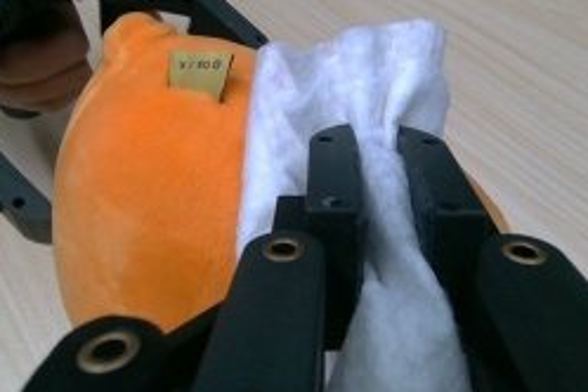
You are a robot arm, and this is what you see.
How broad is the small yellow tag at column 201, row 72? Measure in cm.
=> About 1.4 centimetres.
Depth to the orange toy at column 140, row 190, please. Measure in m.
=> 0.099 metres from the camera.
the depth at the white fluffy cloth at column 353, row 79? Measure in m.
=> 0.126 metres, roughly.
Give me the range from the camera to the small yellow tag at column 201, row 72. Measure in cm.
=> Around 12.1 centimetres.
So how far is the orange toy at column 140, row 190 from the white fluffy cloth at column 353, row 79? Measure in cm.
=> Around 5.6 centimetres, point to point.
